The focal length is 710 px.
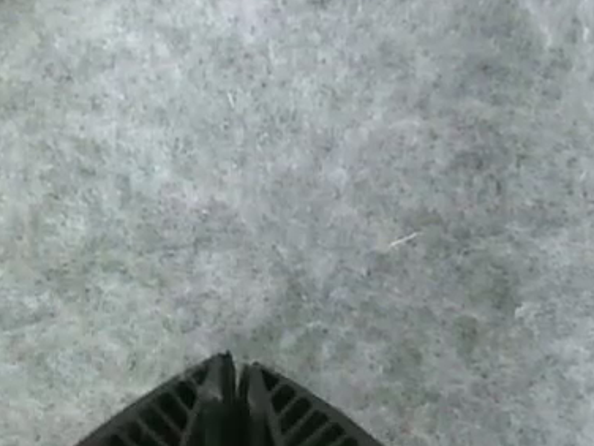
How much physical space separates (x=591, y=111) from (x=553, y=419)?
0.241 ft

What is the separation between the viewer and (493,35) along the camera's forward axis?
17.2 cm

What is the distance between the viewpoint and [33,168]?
0.148 metres

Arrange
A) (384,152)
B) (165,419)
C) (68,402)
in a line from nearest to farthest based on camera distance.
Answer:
(165,419), (68,402), (384,152)

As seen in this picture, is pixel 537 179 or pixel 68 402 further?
pixel 537 179

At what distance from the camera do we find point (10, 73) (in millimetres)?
151

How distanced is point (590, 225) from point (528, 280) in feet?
0.069

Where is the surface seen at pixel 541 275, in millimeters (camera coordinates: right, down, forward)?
(56, 12, 163)

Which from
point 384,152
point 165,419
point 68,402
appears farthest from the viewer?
point 384,152

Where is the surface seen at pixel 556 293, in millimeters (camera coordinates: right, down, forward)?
(60, 16, 163)

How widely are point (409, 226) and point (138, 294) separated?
0.202 feet

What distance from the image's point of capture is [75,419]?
0.140 metres

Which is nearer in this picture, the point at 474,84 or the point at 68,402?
the point at 68,402

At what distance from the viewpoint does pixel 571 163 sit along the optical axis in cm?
17.0

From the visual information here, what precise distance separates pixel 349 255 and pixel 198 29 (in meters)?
0.060

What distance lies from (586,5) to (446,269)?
2.96 inches

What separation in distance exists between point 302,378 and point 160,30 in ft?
0.268

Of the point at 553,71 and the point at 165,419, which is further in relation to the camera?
the point at 553,71

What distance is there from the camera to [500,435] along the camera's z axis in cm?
15.4

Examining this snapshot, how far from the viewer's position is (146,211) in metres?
0.151

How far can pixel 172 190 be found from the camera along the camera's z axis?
15.3 centimetres

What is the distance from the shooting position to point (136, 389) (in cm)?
14.3

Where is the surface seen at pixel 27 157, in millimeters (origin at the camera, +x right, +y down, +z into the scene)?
(-56, -14, 148)
